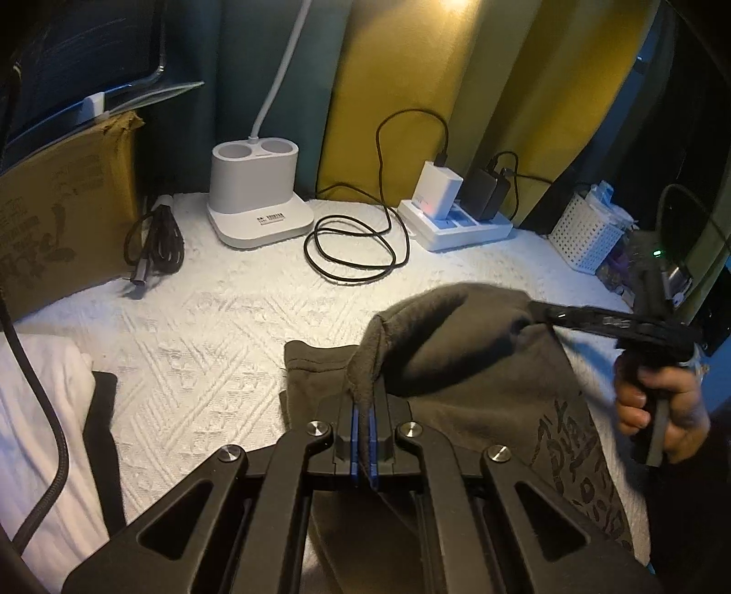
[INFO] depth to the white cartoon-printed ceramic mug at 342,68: not visible
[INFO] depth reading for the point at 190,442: 4.9 inches
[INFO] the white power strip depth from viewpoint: 13.0 inches
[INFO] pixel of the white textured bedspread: 206,329
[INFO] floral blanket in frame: 0
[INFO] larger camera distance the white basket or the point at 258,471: the white basket
